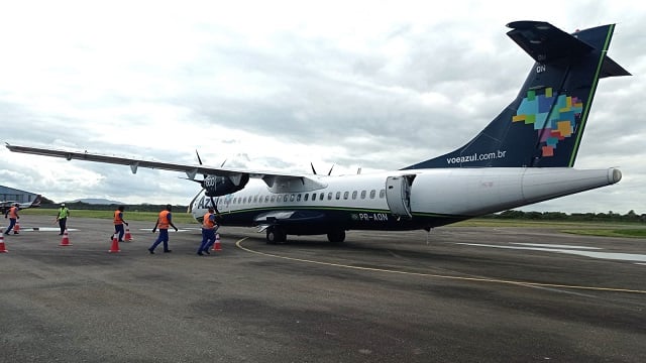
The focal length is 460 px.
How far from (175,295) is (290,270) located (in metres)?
3.94

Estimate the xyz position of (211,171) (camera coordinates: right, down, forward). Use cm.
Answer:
(-514, -44, 2100)

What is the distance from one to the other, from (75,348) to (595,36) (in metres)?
13.6

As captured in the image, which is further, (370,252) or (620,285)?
(370,252)

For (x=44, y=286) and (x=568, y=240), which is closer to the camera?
(x=44, y=286)

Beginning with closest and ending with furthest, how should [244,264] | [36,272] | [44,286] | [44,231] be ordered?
[44,286]
[36,272]
[244,264]
[44,231]

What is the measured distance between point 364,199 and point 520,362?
13.2 meters

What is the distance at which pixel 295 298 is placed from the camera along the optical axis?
803 cm

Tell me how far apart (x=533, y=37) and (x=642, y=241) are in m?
22.4

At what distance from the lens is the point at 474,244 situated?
22609 millimetres

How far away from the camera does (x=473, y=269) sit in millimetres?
12531

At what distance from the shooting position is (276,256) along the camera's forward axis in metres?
15.3

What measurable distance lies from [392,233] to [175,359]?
30.2m

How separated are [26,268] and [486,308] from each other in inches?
425

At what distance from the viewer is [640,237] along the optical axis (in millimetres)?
32250

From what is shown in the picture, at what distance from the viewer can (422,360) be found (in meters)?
4.77

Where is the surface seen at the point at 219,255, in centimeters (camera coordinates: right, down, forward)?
(-352, 252, 1548)

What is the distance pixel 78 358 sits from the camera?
4730 mm

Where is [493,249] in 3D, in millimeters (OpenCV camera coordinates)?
(7340, 2940, 19656)

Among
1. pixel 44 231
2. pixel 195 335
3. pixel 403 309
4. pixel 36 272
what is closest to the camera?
pixel 195 335

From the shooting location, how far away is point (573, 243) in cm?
2461

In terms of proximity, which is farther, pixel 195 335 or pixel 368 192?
pixel 368 192

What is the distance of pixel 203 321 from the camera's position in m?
6.39
